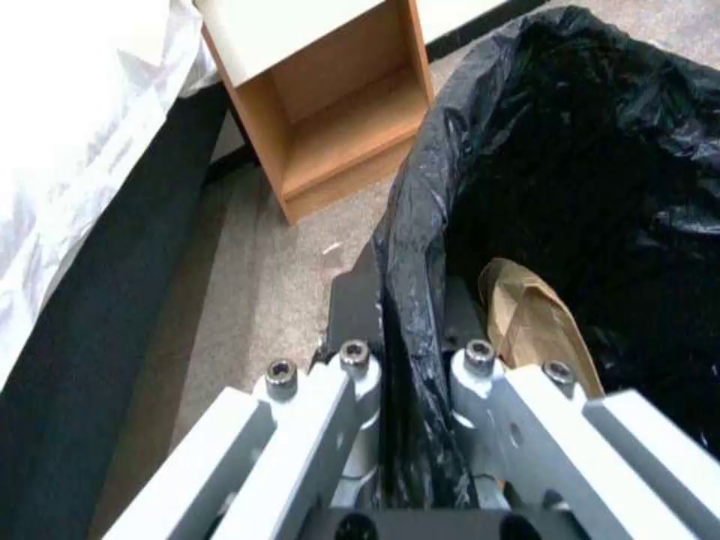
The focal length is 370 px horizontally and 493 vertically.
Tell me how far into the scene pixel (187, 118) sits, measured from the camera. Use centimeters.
76.0cm
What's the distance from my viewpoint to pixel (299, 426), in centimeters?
7.1cm
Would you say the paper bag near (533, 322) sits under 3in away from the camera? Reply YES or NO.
NO
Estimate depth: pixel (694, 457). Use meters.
0.064m
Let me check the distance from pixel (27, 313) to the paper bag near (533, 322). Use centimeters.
41.2cm
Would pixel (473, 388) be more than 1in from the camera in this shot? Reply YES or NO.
YES
